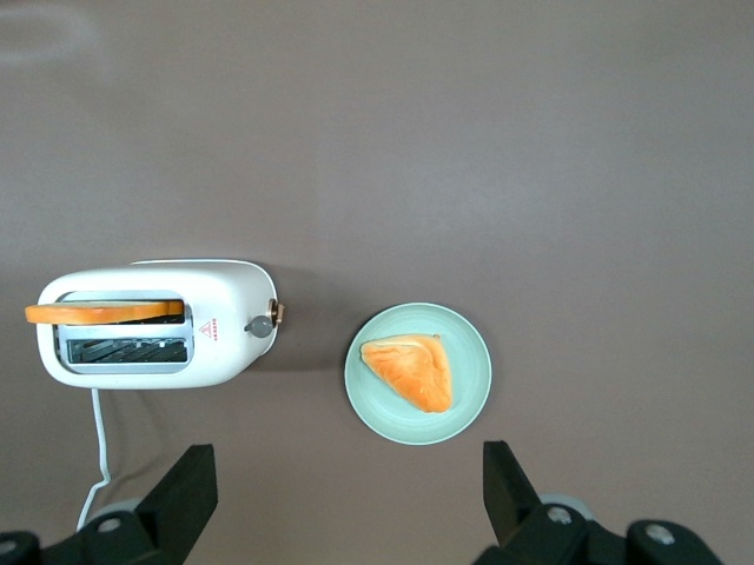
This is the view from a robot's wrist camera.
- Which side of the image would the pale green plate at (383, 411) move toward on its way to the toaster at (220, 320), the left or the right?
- left
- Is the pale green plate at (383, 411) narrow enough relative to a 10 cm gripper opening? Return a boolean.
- false
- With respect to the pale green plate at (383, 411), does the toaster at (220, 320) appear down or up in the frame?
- up
